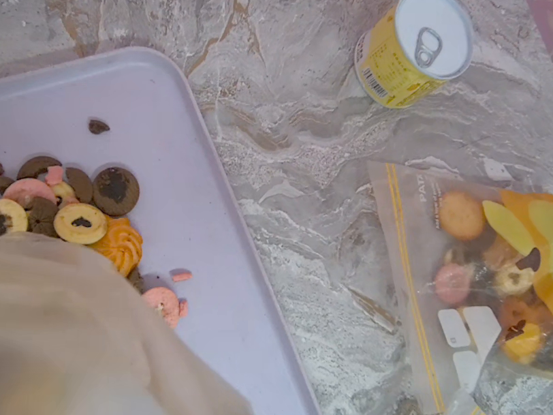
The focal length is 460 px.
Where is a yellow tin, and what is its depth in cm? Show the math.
Location: (413, 50)
Edges: (381, 18), (446, 81)
Apparent size = √((446 - 381)² + (81 - 18)²) = 91 px
Real size ≈ 6.9 cm
Distance from the camera = focal length × real size / apparent size = 460 × 6.9 / 91 = 34.9 cm
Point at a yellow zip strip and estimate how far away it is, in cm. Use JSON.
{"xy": [395, 195], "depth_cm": 37.6}
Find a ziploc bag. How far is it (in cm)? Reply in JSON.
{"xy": [481, 242], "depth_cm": 38.5}
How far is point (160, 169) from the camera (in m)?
0.33
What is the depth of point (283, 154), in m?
0.36
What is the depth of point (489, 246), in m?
0.39
